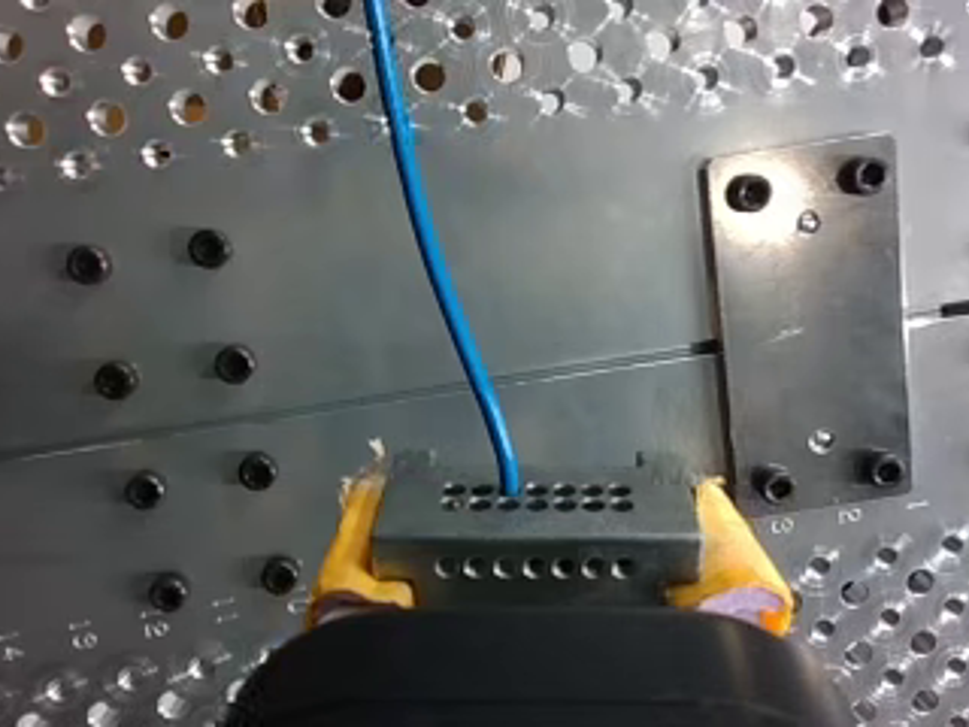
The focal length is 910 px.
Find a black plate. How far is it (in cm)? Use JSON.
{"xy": [810, 319], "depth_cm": 24.8}
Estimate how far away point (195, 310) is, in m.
0.24
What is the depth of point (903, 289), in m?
0.25
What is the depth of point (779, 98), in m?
0.24
